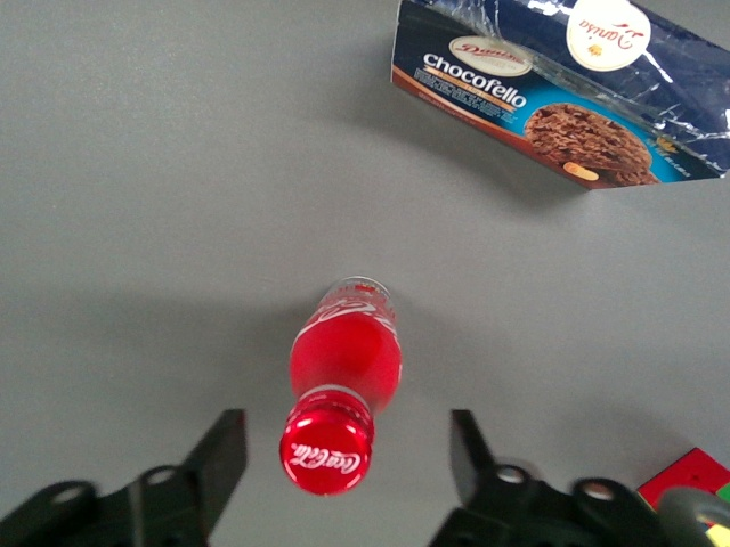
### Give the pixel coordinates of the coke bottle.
(343,362)

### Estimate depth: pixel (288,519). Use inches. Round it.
Roughly 13 inches.

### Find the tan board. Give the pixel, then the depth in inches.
This image doesn't seem to have a tan board in it.

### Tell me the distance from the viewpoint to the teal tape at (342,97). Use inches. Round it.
I'd need a view that shows the teal tape, and this one doesn't.

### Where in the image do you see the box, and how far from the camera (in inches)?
(557,90), 8 inches

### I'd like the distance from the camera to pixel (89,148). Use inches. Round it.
Maybe 12 inches.

